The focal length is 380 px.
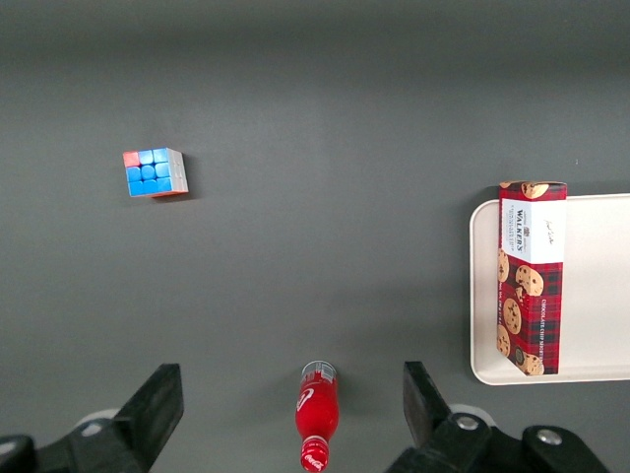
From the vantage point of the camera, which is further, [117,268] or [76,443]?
[117,268]

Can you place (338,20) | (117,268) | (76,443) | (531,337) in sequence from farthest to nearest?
(117,268)
(338,20)
(531,337)
(76,443)

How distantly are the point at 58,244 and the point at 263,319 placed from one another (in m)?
0.31

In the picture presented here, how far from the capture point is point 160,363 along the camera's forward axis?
1.821 feet

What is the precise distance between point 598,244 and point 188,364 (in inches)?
23.87

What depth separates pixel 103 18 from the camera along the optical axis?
50.5 cm

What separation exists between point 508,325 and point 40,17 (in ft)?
2.45

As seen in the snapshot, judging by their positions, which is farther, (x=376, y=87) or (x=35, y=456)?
(x=376, y=87)

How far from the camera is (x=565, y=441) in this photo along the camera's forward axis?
92 millimetres

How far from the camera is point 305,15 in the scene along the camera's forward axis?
0.50 metres

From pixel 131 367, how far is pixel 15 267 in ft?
0.71

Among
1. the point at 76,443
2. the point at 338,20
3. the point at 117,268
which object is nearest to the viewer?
the point at 76,443

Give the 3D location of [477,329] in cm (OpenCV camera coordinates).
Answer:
(22.9, 12.6, 54.5)

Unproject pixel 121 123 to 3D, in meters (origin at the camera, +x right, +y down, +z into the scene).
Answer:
(-0.269, -0.161, 0.519)

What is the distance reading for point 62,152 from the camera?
524mm

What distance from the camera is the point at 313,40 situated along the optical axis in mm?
506

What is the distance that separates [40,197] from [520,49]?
686 mm

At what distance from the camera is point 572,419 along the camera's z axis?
55.9 cm

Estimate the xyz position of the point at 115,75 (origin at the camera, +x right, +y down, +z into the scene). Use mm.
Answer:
(-274, -225, 513)

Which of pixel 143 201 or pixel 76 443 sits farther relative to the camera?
pixel 143 201

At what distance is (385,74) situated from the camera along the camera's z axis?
1.671 feet

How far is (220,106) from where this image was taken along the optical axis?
0.52 metres

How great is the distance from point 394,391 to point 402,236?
0.23 meters
